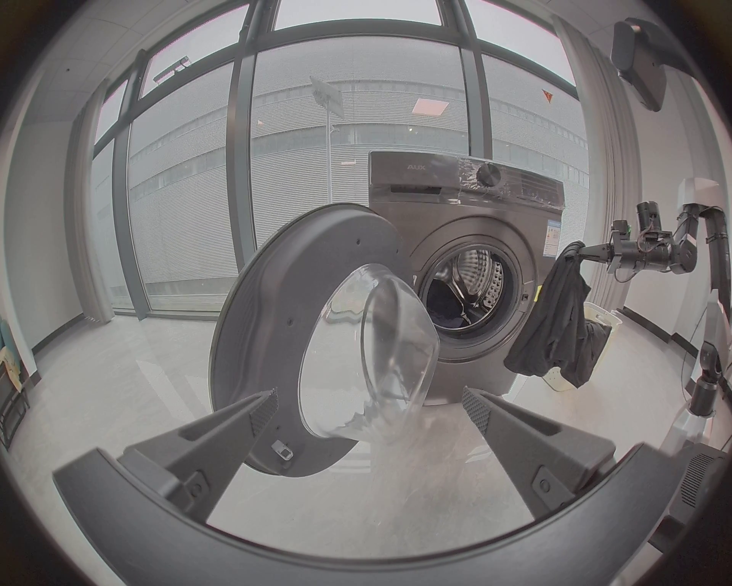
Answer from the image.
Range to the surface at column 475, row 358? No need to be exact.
The distance from the camera to the surface at column 475, row 358 comes out to 59 cm.

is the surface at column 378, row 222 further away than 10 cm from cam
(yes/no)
yes

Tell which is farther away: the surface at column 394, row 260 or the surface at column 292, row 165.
Of the surface at column 394, row 260 and the surface at column 292, row 165, the one farther from the camera is the surface at column 292, row 165.

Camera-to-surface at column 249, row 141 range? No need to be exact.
From the lens, the surface at column 249, row 141 is about 96 cm away.

